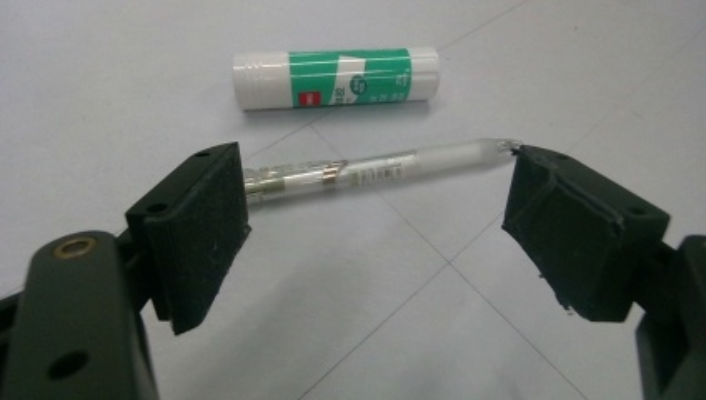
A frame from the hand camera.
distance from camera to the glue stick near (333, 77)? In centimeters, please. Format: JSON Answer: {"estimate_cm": 16.6}
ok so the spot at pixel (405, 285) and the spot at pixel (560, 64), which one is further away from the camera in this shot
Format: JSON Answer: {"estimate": "spot at pixel (560, 64)"}
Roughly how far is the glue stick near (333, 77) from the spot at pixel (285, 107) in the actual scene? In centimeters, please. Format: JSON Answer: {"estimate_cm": 2.8}
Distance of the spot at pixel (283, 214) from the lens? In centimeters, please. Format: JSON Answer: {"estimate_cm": 15.1}
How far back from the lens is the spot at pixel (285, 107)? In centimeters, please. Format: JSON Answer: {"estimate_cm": 17.4}
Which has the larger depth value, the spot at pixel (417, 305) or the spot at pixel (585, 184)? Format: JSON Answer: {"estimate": "spot at pixel (417, 305)"}
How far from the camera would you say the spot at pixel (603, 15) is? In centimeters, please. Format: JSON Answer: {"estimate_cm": 24.1}
